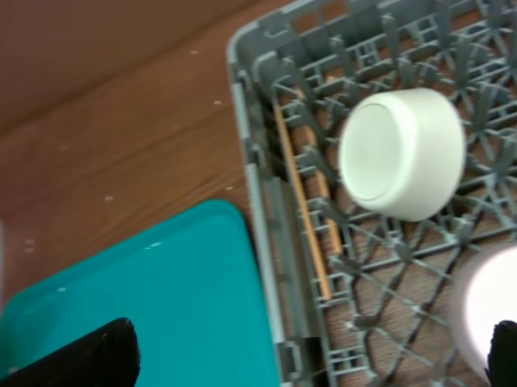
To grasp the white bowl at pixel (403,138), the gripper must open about 10.7 centimetres.
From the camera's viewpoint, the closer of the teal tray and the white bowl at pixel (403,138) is the white bowl.
